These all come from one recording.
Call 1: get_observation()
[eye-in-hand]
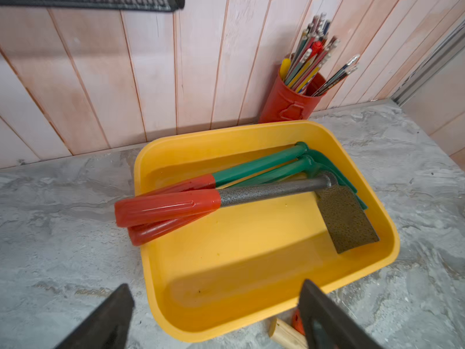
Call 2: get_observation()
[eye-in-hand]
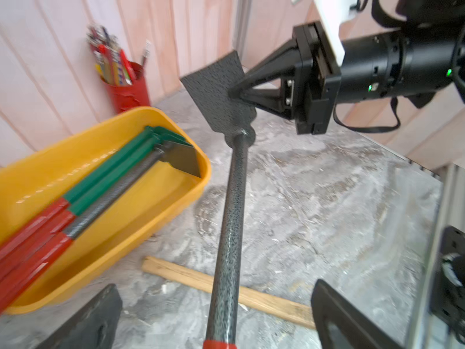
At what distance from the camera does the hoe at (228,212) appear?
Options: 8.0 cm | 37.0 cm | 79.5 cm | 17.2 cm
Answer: 17.2 cm
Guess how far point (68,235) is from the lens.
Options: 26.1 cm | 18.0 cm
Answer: 26.1 cm
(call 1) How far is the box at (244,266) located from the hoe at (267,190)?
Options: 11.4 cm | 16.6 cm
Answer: 11.4 cm
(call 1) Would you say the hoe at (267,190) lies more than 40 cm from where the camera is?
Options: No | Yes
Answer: No
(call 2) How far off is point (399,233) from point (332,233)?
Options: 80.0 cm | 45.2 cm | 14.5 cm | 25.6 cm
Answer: 14.5 cm
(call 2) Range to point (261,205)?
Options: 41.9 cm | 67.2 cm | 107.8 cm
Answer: 41.9 cm
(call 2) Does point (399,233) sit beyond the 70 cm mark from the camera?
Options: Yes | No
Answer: No
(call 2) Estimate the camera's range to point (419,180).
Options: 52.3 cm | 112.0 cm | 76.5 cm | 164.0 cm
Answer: 52.3 cm
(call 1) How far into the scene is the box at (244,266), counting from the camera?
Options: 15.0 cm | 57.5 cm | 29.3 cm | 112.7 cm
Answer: 29.3 cm
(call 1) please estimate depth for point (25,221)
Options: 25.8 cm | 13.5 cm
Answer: 25.8 cm
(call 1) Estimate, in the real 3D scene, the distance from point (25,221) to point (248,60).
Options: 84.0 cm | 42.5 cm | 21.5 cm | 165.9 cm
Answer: 42.5 cm
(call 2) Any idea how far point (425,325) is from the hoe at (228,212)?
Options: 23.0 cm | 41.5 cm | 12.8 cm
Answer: 41.5 cm
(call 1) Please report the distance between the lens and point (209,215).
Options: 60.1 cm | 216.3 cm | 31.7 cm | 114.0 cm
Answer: 31.7 cm
